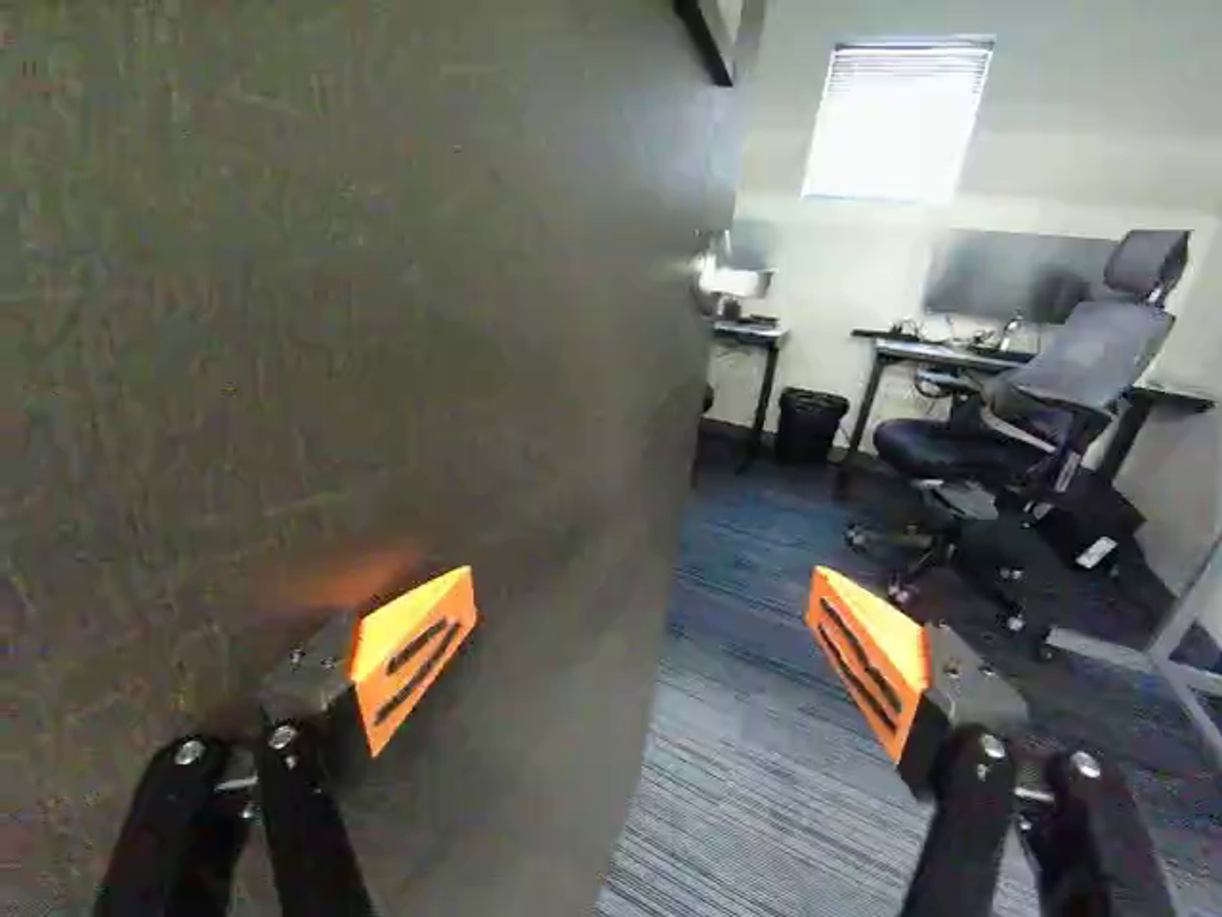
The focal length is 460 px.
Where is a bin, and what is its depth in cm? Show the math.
Pixel: (812, 415)
Opposite edges: (779, 424), (834, 430)
Apparent size = sqrt((834 - 779)^2 + (430 - 424)^2) = 55 px
Actual size ≈ 30.5 cm
Depth = focal length * actual size / apparent size = 460 * 30.5 / 55 = 255.1 cm
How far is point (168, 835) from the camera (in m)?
0.083
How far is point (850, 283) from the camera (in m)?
2.442
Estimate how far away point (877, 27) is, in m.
2.039
